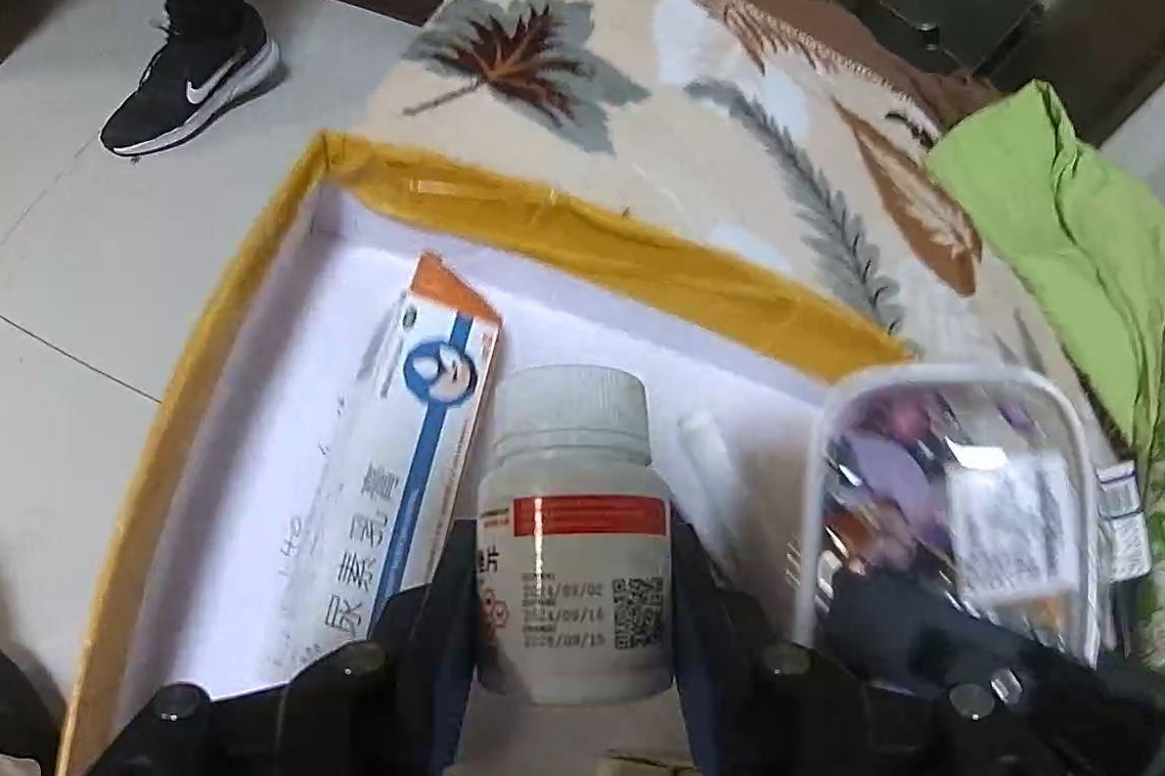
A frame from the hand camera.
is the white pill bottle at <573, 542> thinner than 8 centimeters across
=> yes
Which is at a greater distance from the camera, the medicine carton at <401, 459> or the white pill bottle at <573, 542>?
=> the medicine carton
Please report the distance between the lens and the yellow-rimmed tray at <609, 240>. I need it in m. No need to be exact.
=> 0.19 meters
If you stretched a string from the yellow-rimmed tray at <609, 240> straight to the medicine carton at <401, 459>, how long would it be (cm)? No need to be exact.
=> 9 centimeters
